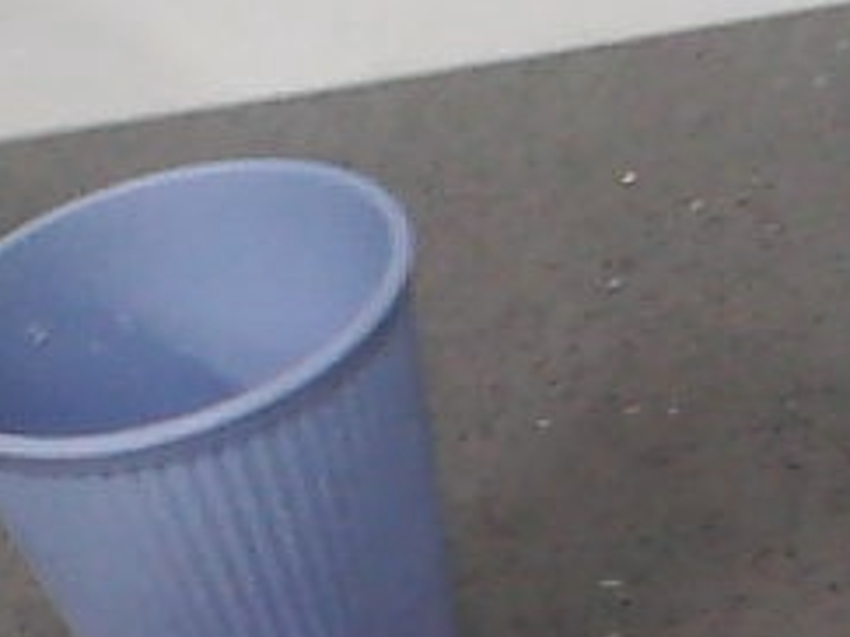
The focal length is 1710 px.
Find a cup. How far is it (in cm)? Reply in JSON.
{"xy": [166, 372], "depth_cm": 30.8}
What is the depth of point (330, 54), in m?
0.57
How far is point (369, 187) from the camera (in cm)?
27.8
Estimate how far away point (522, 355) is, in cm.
42.6
